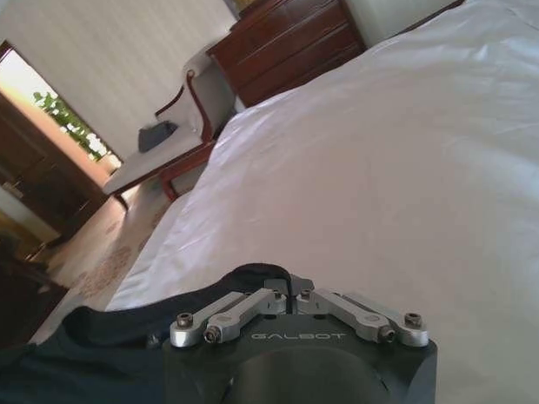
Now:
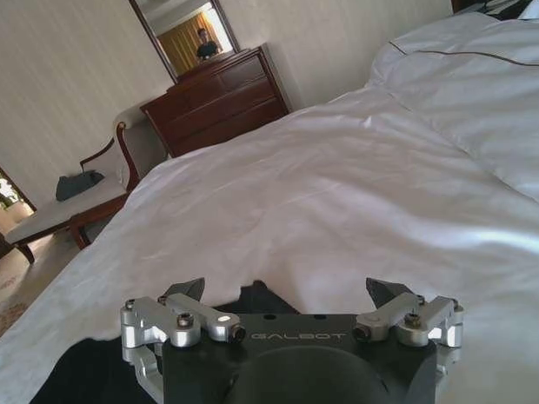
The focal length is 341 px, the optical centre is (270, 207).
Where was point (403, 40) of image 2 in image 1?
out of view
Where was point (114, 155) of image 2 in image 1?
[185, 104]
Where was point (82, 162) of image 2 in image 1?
[156, 114]
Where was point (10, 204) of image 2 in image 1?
[100, 157]
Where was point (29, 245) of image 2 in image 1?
[123, 194]
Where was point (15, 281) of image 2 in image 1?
[116, 227]
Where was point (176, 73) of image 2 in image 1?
[238, 8]
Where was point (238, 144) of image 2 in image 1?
[320, 89]
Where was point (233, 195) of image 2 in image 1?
[326, 151]
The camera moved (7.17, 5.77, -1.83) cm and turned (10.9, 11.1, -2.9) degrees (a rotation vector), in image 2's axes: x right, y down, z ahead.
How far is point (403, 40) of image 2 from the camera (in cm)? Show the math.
Match in image 1: out of view, so can't triangulate
Depth by eye ~ 118.1 cm
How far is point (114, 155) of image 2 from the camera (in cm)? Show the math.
Match in image 1: (185, 104)
Lens distortion: small
With the camera's turn undone = (185, 104) rotated by (-10.9, -11.1, 2.9) degrees = (119, 161)
Parallax in y = 161 - 155 = 6 px, too small to triangulate
Depth by eye ~ 346.7 cm
